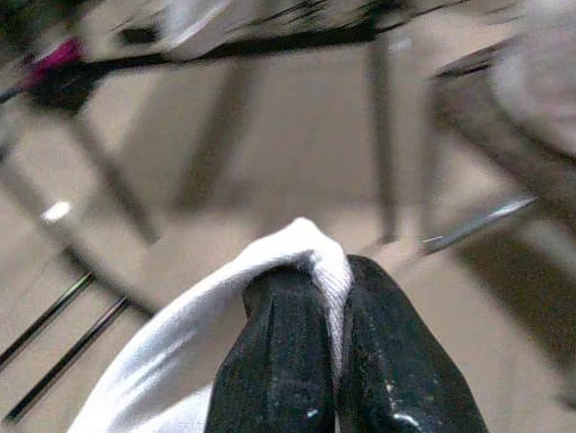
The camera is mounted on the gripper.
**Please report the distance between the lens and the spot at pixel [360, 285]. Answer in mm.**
about 78 mm

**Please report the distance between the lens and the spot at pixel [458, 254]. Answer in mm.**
about 891 mm

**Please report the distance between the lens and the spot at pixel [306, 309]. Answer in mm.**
about 72 mm

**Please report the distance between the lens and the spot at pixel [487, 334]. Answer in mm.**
about 805 mm

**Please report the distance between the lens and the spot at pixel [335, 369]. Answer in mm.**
about 71 mm

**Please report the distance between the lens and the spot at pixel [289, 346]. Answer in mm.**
about 65 mm

